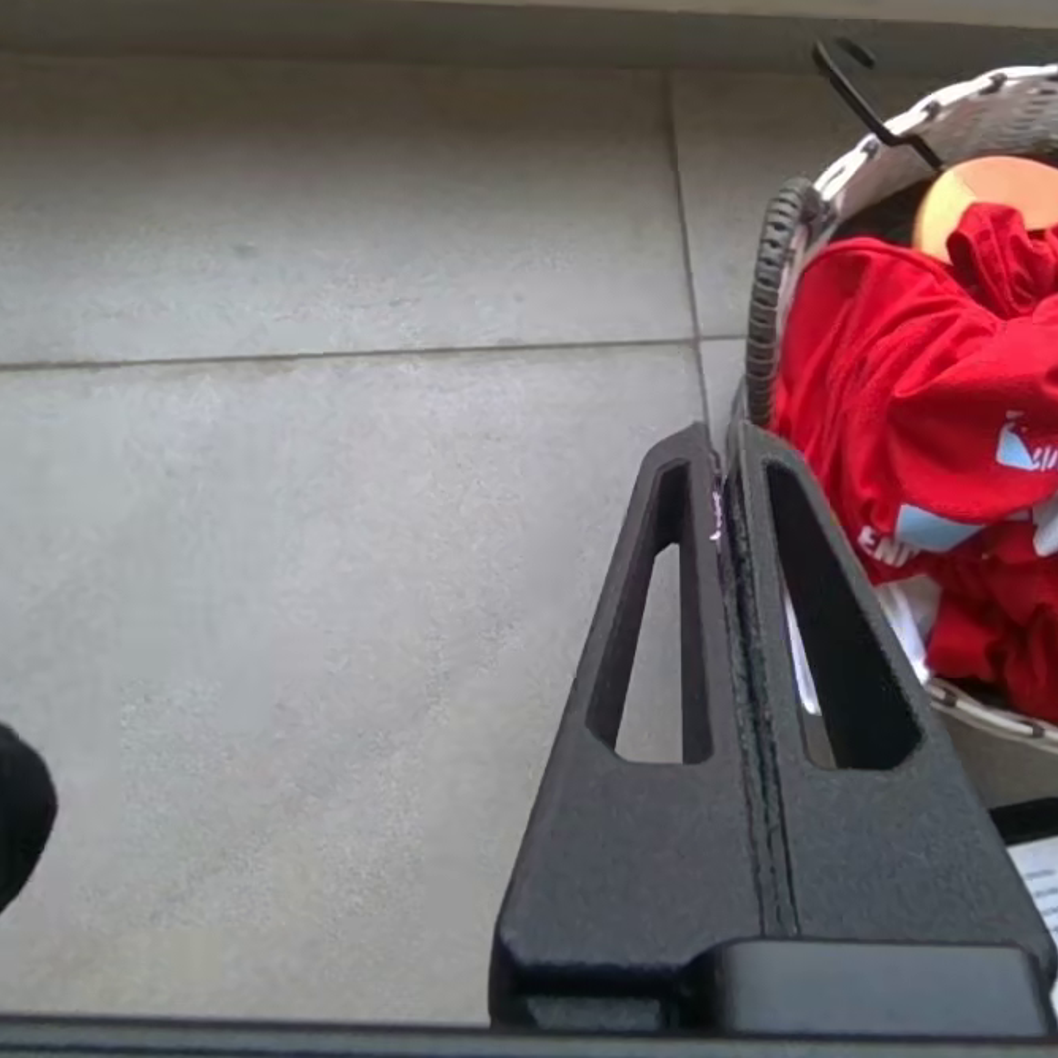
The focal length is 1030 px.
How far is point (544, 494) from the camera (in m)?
0.776
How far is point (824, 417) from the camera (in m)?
0.440
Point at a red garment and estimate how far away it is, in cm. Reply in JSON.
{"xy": [1025, 395], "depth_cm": 37.5}
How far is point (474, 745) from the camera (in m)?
0.734
